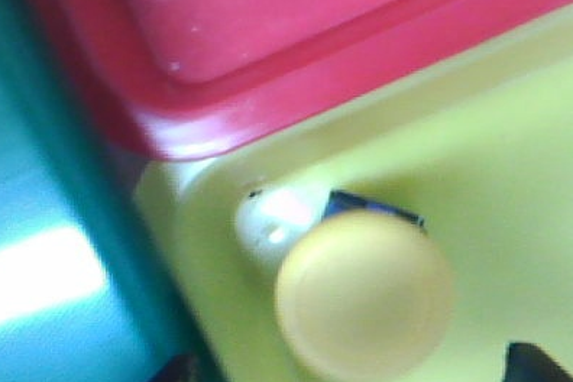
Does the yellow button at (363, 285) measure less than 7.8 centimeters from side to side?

Yes

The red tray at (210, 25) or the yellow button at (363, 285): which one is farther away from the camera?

The red tray

